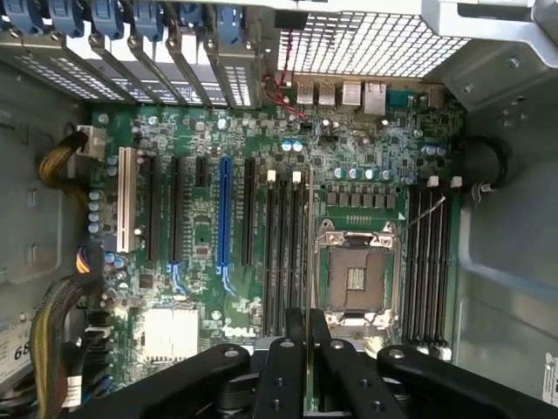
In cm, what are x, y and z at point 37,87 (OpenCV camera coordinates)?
(-16.4, -8.6, 23.1)

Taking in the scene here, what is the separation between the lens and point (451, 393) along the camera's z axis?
0.084 meters

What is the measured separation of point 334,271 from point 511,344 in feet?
0.445

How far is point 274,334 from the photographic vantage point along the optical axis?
0.298 metres

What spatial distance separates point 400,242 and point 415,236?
0.046 feet

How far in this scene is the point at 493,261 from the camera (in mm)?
260

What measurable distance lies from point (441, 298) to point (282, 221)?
0.516ft

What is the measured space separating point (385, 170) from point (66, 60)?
240mm

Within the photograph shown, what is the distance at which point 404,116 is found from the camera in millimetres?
298

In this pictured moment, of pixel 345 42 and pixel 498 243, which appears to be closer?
pixel 345 42

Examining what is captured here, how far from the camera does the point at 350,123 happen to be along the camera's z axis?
297mm

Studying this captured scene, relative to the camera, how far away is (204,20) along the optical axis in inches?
7.06

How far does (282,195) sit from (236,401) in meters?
0.211

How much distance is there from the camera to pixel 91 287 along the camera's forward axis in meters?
0.234

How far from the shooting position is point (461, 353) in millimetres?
295

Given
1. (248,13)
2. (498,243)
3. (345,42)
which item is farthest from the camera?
(498,243)

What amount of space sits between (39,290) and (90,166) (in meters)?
0.106

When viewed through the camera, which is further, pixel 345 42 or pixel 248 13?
pixel 345 42

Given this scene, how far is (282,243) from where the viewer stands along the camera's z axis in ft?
0.976

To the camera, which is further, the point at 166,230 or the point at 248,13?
the point at 166,230

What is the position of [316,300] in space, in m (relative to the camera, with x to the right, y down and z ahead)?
(0.033, 0.076, 0.298)

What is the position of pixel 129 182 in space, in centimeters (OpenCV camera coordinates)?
(-12.1, -2.6, 27.7)

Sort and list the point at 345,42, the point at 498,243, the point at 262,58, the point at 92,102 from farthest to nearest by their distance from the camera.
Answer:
1. the point at 92,102
2. the point at 498,243
3. the point at 262,58
4. the point at 345,42
